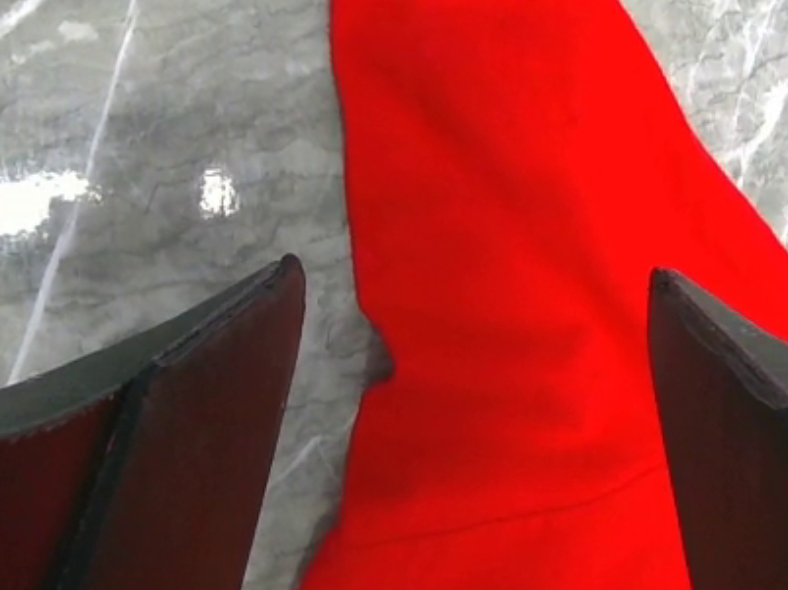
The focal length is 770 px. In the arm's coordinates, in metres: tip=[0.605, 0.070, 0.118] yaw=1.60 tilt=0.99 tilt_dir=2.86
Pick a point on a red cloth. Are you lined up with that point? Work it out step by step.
Red cloth: at (530, 171)
Spot straight below the gripper: (356, 259)
Gap right in the picture ≈ 0.057 m
Gap up in the picture ≈ 0.029 m
Picture right, in the arm's axes = (cos(yaw), sin(yaw)) = (cos(1.60), sin(1.60)) = (-0.029, 1.000)
Picture up, in the arm's axes = (-sin(yaw), cos(yaw)) = (-1.000, -0.029)
Move = gap right * picture right + gap up * picture up = 0.057 * (-0.029, 1.000) + 0.029 * (-1.000, -0.029) = (-0.031, 0.056) m
New position = tip + move = (0.605, 0.070) + (-0.031, 0.056) = (0.574, 0.126) m
Distance to move = sqrt((-0.031)^2 + 0.056^2) = 0.064 m
Lined up (within 0.02 m)? 0.064 >= 0.02, so no
